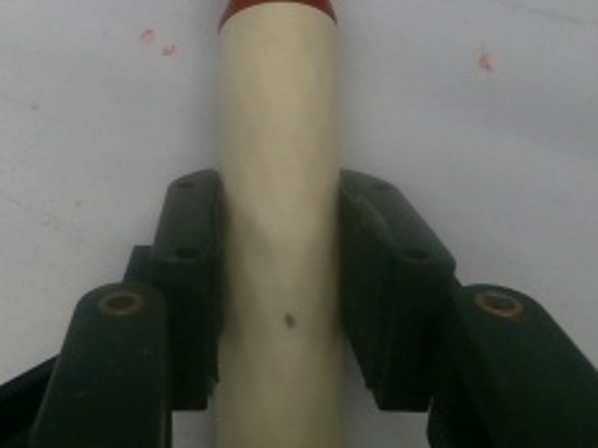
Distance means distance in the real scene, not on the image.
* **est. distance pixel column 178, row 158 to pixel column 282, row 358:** 52 mm
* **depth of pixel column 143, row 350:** 63 mm
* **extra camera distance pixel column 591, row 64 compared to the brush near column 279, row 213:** 44 mm
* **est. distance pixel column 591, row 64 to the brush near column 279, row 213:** 89 mm
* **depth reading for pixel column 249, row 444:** 80 mm
